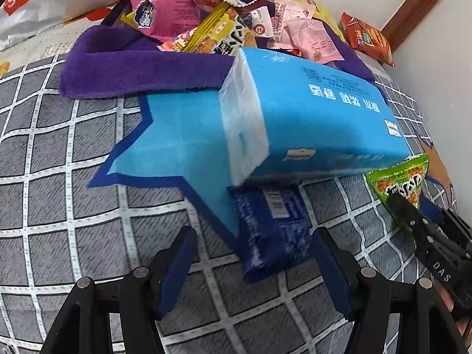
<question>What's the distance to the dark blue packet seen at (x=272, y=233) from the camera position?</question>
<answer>12.0 centimetres.</answer>
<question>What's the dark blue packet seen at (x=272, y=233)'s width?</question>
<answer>4.6 centimetres.</answer>
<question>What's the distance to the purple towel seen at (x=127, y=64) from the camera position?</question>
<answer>11.5 centimetres.</answer>
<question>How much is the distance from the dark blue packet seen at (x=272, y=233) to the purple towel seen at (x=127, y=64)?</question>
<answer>15.1 centimetres.</answer>
